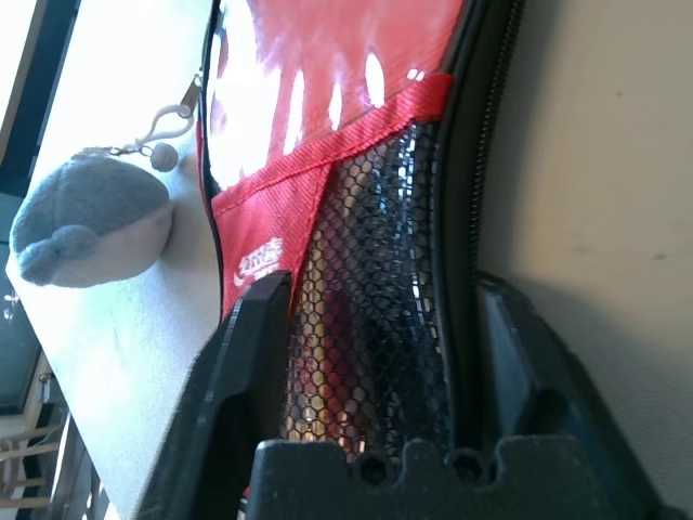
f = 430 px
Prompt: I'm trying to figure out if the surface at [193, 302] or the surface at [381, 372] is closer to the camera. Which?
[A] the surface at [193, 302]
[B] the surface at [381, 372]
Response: [B] the surface at [381, 372]

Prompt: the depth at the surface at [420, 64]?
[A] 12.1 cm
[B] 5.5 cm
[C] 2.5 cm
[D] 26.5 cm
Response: [A] 12.1 cm

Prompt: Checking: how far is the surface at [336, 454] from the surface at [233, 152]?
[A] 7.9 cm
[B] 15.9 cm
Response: [B] 15.9 cm

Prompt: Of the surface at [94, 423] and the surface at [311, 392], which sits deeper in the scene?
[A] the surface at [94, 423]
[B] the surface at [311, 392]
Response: [A] the surface at [94, 423]

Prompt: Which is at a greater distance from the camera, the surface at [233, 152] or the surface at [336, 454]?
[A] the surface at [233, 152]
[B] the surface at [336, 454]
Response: [A] the surface at [233, 152]

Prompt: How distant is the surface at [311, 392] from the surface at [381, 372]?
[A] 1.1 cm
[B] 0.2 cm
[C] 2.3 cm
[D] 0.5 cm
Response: [C] 2.3 cm

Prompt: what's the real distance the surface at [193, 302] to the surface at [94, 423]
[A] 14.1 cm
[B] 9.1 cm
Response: [A] 14.1 cm

